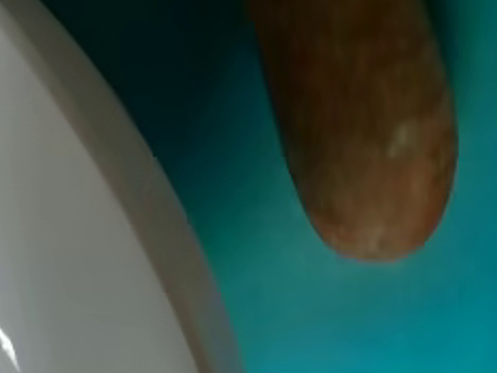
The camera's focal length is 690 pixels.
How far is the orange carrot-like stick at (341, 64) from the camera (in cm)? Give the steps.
Real size ≈ 2.6 cm
Endpoints: (265, 84), (436, 40)
Apparent size = √((436 − 265)² + (84 − 40)²) = 177 px
Depth = focal length × real size ÷ apparent size = 690 × 2.6 ÷ 177 = 10.1 cm
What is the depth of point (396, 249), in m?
0.114
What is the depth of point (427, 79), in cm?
10.0
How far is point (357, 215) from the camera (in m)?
0.110
